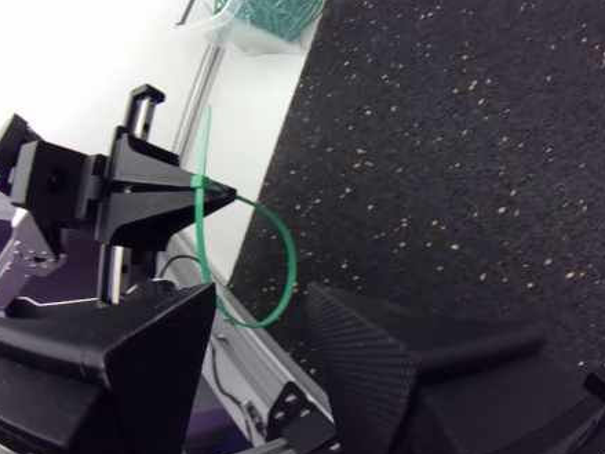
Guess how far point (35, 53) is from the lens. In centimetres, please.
41.9 centimetres
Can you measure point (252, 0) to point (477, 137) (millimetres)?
346 millimetres
